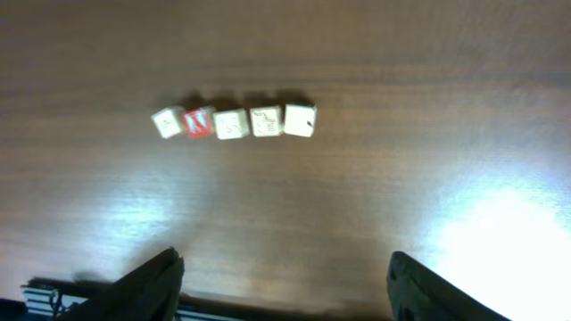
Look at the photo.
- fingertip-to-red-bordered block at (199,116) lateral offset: 10 centimetres to the left
